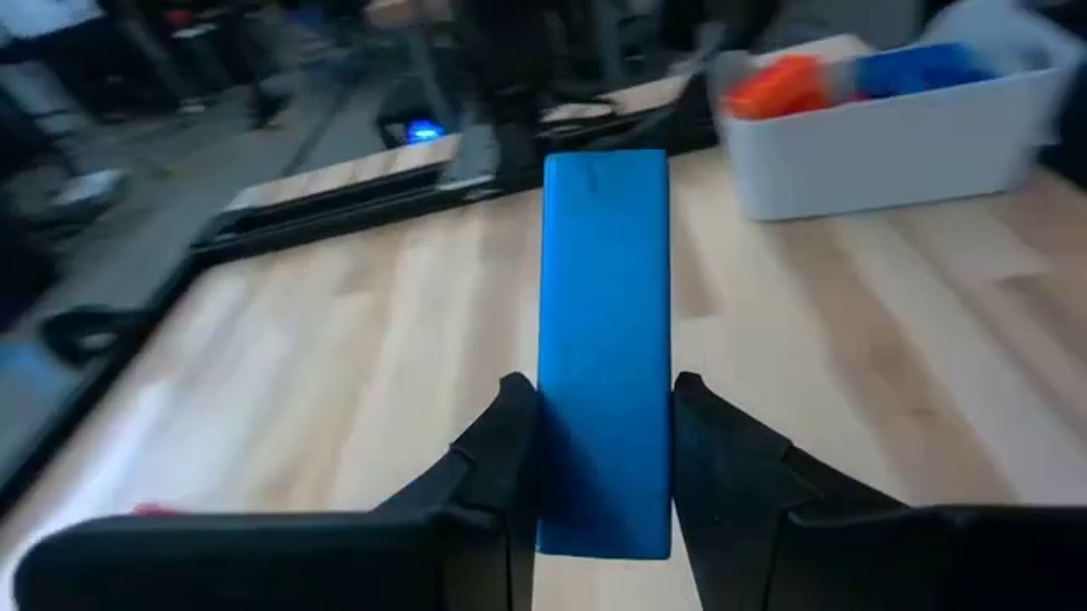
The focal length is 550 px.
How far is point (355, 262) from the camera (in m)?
0.513
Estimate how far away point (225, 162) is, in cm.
395.2
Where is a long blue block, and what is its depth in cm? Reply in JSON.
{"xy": [605, 357], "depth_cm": 9.9}
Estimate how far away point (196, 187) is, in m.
3.686
